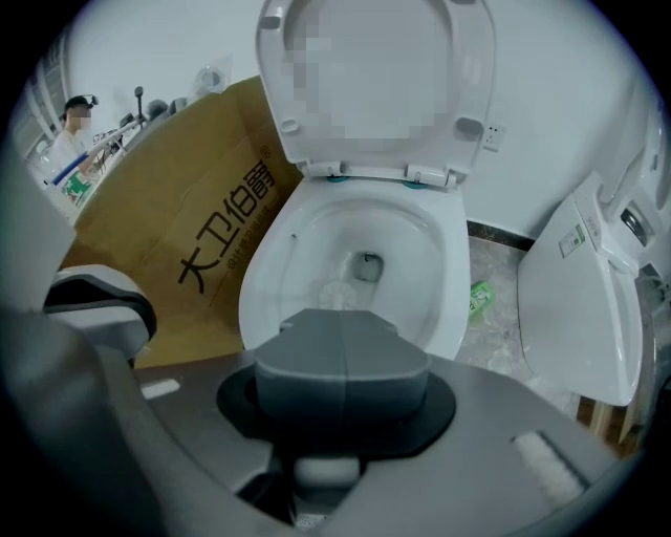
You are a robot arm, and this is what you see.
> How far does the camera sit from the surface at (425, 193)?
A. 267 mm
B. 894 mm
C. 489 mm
A
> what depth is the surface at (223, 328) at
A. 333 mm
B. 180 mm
A
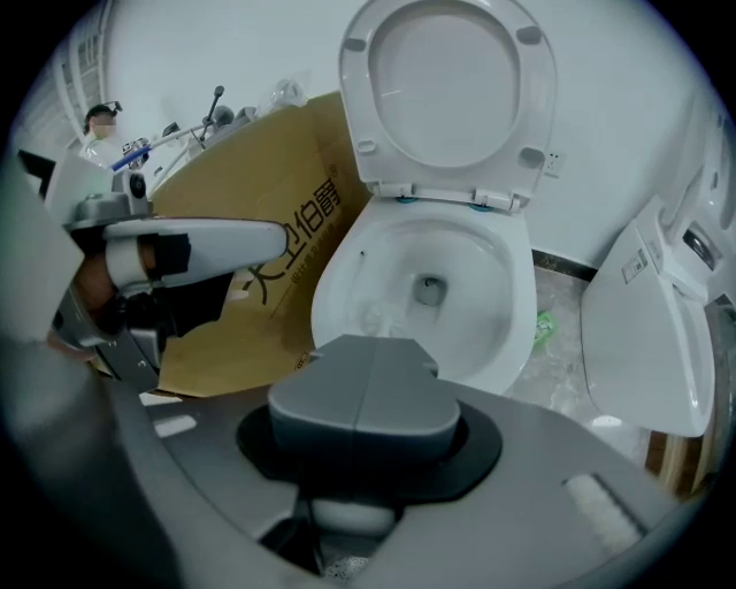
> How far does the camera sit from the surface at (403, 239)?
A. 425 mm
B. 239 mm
A
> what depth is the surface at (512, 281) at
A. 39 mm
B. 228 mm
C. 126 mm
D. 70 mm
B
